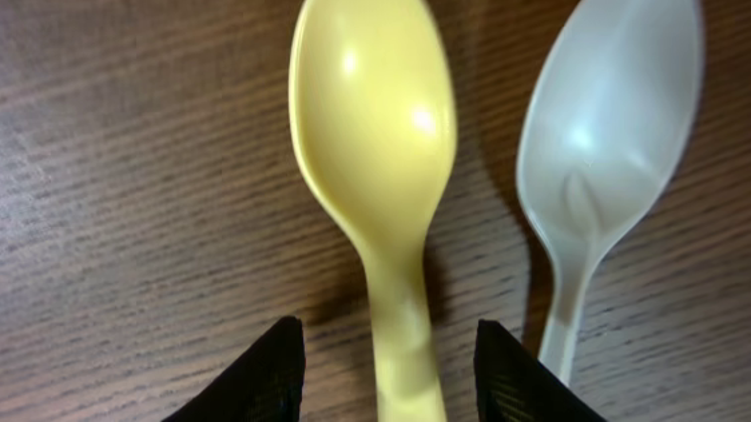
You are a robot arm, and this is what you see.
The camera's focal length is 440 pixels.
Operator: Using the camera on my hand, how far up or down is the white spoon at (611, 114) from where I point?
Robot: Up by 46 millimetres
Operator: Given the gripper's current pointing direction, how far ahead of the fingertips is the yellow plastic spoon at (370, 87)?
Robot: 10 millimetres
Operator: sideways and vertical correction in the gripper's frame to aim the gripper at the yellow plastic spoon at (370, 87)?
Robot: Left by 3 millimetres, then up by 53 millimetres
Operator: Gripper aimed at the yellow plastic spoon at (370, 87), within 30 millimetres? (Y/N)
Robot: N
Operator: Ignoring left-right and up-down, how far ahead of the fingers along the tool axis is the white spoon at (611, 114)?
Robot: 17 millimetres
